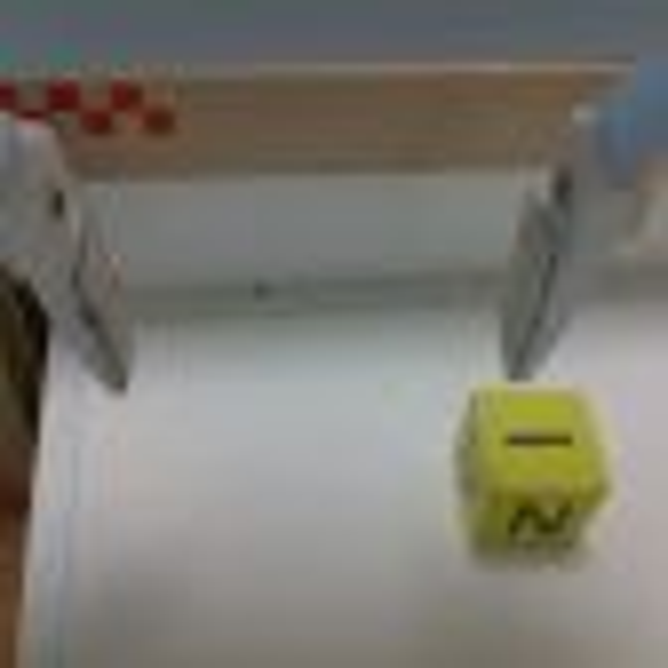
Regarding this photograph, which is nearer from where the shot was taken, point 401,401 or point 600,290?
point 401,401

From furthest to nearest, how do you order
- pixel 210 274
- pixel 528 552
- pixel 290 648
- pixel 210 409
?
1. pixel 210 274
2. pixel 210 409
3. pixel 528 552
4. pixel 290 648

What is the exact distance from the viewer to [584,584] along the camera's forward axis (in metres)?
0.25

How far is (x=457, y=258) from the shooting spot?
1.029 feet

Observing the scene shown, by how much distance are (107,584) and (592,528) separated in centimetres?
14.6

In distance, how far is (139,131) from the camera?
23.0 centimetres

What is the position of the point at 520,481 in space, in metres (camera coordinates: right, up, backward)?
(0.049, -0.040, -0.231)

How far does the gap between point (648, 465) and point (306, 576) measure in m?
0.12

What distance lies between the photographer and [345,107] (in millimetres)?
230

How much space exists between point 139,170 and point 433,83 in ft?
0.28

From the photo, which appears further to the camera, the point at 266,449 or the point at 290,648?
the point at 266,449

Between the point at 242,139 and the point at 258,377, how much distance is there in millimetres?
87

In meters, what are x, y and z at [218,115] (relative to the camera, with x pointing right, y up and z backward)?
(-0.034, 0.060, -0.228)

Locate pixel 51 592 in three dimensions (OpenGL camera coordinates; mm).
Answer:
(-82, -73, -238)

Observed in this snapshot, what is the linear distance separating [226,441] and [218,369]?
1.13 inches

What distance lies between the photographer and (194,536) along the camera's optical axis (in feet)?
0.82

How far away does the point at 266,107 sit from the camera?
22.8 cm

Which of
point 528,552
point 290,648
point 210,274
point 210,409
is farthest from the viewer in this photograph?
point 210,274

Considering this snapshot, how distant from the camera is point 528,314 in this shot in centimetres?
18.9

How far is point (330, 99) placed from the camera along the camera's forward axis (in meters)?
0.23

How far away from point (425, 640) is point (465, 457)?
5.4cm

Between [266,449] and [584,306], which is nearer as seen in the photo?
[266,449]

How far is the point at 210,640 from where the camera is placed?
233 millimetres
